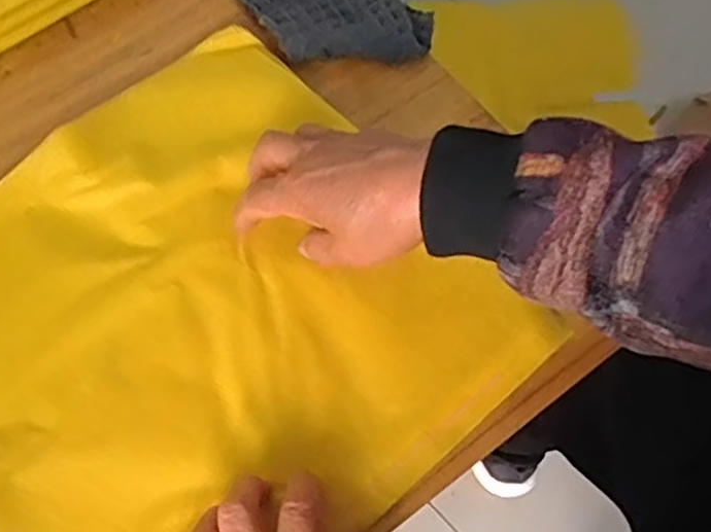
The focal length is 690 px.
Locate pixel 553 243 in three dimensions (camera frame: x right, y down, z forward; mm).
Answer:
(87, -9, 308)

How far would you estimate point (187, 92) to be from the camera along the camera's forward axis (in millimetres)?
469

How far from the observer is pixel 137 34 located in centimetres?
50.9

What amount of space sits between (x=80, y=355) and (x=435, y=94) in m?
0.292

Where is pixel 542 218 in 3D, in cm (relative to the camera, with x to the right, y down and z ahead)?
(8.1, -2.0, 30.6)

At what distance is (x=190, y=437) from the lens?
38.0 centimetres

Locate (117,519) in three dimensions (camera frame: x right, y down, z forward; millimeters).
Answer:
(-129, 137, 359)

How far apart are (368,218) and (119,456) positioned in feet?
0.627

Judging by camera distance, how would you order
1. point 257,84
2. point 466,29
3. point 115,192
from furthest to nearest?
point 466,29 > point 257,84 > point 115,192

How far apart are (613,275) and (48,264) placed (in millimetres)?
319

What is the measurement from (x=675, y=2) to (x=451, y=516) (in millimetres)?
1174

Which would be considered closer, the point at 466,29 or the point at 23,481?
the point at 23,481

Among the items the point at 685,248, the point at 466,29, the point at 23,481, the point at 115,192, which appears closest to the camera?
the point at 685,248

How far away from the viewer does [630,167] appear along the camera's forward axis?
30.0cm

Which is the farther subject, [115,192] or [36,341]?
[115,192]

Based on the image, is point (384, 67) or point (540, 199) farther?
point (384, 67)

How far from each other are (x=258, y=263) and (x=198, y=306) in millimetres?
45

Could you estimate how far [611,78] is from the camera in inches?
33.43

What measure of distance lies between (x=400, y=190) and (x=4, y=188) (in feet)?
0.841

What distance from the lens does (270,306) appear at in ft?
1.363

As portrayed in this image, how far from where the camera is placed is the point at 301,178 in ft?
1.223

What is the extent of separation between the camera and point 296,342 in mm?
406

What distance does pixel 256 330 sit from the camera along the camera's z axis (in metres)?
0.408
